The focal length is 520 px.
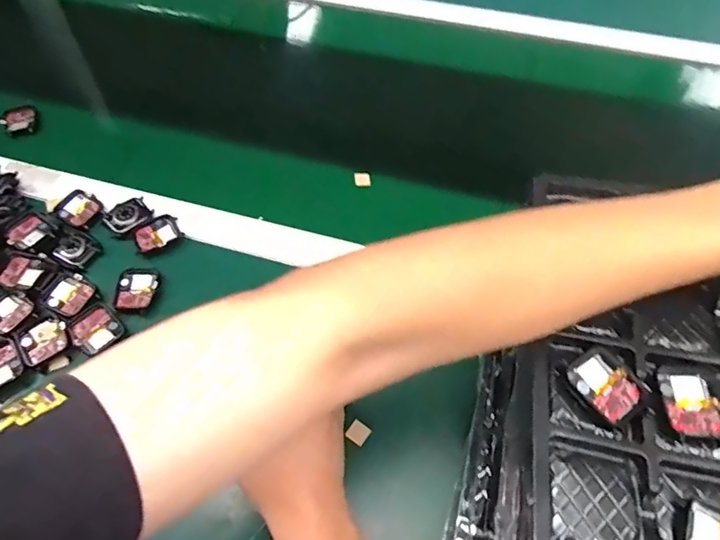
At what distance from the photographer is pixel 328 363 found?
8.64 inches

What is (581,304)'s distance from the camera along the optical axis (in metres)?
0.27

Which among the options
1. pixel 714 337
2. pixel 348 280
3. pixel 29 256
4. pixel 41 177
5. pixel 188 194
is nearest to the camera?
pixel 348 280

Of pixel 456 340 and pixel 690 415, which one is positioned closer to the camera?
pixel 456 340

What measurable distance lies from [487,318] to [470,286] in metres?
0.02

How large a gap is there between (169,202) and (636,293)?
43.9 cm

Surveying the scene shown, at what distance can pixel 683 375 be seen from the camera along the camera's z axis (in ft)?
1.06

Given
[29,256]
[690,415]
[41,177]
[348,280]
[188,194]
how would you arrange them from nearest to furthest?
[348,280] → [690,415] → [29,256] → [41,177] → [188,194]

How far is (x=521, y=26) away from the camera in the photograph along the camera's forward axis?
0.82 metres

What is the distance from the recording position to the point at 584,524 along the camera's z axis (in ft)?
0.91

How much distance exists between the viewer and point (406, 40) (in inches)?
50.13

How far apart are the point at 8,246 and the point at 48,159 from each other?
0.631 ft

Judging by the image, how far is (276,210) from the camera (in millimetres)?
704

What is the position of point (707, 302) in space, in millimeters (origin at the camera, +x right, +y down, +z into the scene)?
(235, 22, 355)

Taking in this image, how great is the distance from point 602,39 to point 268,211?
0.57 m

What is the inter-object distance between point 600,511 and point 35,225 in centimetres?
53.5

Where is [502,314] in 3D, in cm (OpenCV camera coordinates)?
(6.7, 2.1, 24.4)

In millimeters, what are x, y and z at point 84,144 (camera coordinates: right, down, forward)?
(-348, -158, 647)

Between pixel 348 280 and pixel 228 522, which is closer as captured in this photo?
pixel 348 280

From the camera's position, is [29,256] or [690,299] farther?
[29,256]

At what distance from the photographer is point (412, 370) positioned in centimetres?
25.6

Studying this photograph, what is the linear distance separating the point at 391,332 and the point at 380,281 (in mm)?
23

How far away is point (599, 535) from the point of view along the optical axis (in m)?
0.28
